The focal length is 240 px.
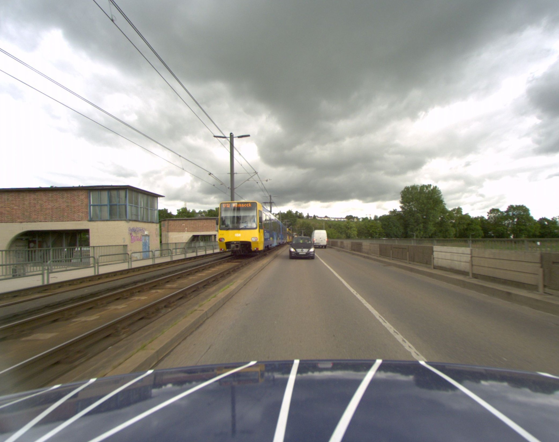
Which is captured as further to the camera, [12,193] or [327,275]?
[12,193]

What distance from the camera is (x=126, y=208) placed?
18.5m

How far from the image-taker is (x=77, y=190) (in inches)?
740

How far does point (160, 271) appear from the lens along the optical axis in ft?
36.0

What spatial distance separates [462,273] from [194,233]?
44.3 m

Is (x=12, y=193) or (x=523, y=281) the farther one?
(x=12, y=193)

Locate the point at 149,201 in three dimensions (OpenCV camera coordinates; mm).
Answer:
(-10593, -1488, 21121)

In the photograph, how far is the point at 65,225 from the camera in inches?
738

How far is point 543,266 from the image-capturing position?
4656 mm

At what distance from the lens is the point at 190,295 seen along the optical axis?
6.40 metres

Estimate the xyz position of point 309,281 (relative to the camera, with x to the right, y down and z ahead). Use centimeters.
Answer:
(116, 225, 883)

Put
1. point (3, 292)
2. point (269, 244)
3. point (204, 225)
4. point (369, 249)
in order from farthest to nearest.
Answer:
point (204, 225), point (269, 244), point (369, 249), point (3, 292)

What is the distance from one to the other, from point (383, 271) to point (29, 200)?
24426mm

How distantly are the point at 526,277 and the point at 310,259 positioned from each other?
1296 centimetres

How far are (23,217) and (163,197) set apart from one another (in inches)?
359

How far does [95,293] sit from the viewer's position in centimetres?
650

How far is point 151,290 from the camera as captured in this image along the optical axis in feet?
23.9

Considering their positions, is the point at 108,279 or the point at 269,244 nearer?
the point at 108,279

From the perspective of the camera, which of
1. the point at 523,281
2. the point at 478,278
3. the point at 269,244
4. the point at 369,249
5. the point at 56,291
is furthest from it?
the point at 269,244

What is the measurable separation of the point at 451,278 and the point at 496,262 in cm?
187

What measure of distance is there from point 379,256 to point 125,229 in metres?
17.8

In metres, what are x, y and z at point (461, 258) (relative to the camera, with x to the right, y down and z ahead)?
(5.86, 1.20, 7.29)

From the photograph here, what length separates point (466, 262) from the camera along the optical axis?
7.03 m
